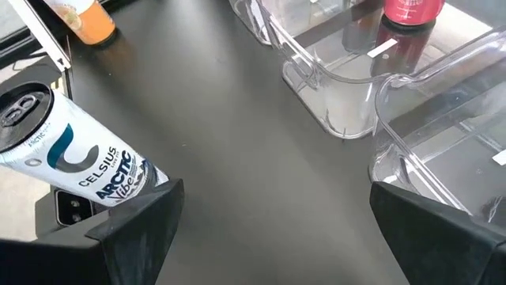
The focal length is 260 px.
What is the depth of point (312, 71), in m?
0.210
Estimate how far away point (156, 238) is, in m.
0.083
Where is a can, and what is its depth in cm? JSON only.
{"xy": [58, 146], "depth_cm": 16.2}
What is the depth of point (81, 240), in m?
0.057
